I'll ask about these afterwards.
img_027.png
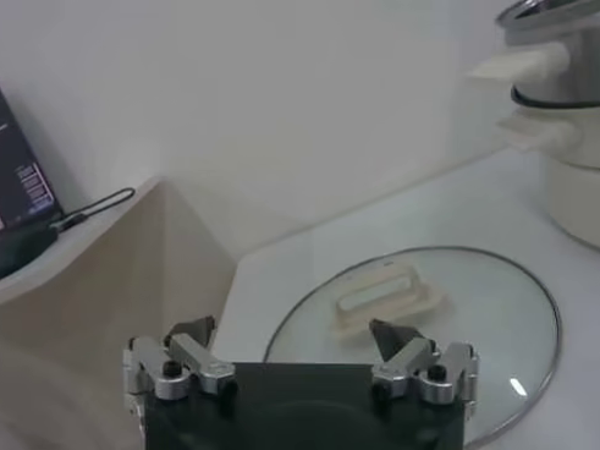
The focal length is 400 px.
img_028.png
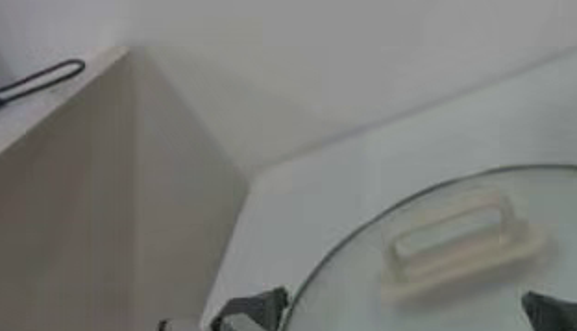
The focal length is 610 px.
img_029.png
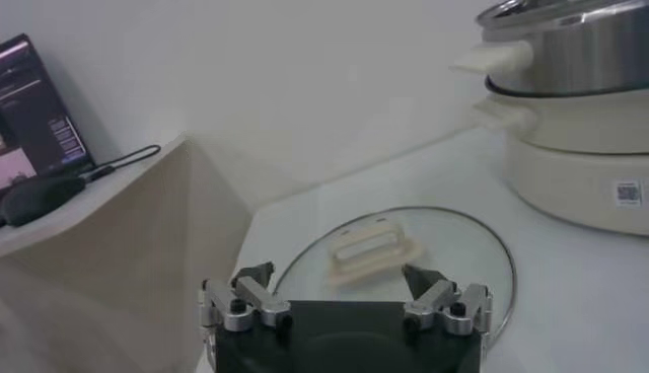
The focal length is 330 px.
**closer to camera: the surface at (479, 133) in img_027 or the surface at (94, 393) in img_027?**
surface at (479, 133) in img_027

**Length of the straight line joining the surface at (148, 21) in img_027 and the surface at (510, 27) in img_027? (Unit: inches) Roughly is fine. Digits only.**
19

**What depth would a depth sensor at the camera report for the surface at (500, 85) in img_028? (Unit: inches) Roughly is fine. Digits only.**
25

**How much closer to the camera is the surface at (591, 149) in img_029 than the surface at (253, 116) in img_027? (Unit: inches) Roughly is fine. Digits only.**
14

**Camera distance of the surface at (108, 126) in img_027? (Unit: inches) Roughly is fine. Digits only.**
26

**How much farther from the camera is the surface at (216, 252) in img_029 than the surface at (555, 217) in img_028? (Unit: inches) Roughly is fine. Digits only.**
13

